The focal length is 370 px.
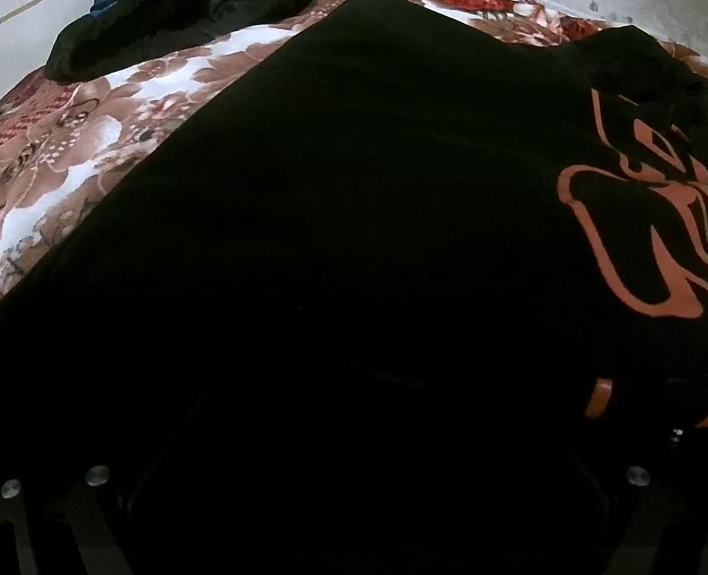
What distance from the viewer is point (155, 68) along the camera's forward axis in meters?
0.286

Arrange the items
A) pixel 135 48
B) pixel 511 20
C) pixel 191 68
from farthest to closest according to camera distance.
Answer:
pixel 511 20, pixel 135 48, pixel 191 68

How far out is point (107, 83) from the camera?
0.899ft

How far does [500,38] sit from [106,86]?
434mm

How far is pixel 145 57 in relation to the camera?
313 millimetres

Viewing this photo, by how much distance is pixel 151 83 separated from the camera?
10.15 inches

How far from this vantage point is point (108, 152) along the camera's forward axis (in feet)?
0.586

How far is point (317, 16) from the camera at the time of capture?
0.377 m

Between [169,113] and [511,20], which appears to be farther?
[511,20]

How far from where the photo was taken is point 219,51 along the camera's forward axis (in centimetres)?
29.9

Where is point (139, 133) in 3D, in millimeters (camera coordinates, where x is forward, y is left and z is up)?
(191, 137, 98)

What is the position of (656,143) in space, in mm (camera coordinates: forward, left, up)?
(153, -179, 89)

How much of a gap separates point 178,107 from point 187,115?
2.1cm

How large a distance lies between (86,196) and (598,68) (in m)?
0.438

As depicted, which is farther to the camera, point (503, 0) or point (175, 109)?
point (503, 0)

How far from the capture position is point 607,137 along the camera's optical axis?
0.481ft

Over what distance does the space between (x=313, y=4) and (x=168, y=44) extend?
21.0 cm

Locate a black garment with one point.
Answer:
(346, 244)
